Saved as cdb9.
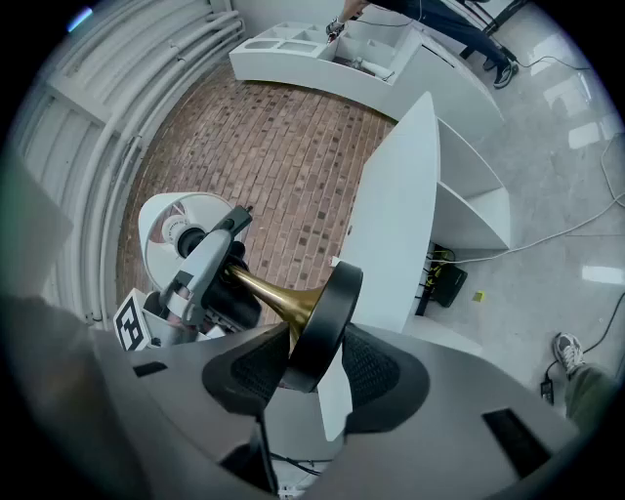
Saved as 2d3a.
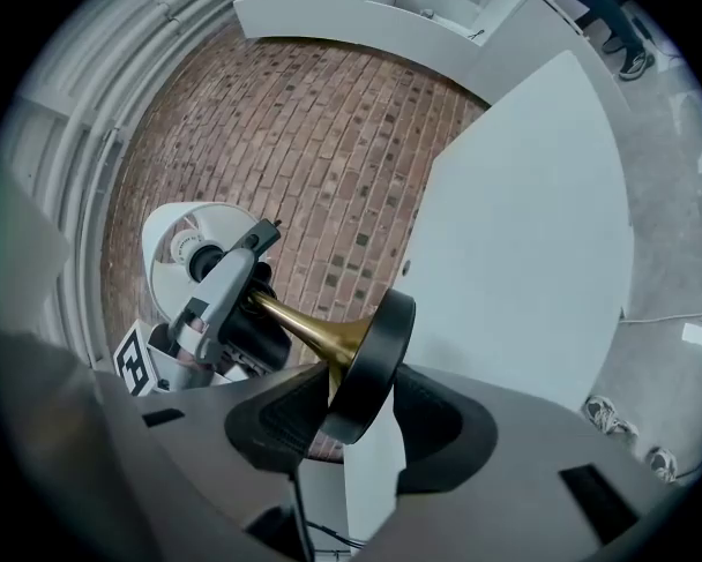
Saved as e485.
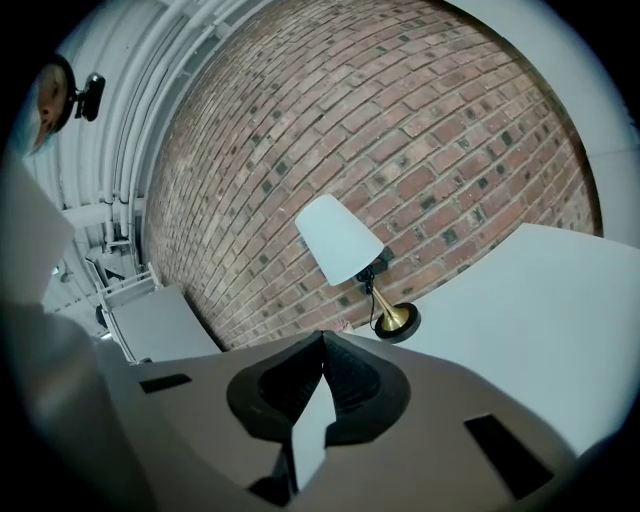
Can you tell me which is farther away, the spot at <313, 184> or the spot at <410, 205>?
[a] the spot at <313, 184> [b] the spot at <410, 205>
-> a
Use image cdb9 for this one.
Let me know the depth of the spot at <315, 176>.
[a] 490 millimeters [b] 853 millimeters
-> b
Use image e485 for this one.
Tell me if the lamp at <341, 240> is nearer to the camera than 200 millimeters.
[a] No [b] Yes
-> a
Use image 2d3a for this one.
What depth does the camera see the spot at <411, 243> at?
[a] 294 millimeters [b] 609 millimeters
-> b
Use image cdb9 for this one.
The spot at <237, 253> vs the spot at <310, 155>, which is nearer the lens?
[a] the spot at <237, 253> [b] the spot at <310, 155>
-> a
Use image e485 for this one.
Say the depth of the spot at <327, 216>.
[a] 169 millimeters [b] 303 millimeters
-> b
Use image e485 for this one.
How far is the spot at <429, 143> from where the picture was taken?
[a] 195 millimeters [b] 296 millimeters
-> b
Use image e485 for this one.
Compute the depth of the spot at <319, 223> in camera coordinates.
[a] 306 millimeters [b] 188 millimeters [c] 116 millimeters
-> a
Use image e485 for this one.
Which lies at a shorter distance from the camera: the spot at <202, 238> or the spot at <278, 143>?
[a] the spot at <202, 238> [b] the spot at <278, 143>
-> b
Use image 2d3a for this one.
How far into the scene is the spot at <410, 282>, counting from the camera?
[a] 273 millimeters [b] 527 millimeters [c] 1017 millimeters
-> b
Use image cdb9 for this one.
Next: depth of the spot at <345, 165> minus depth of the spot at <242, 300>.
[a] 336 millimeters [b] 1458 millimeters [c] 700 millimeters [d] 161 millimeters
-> c
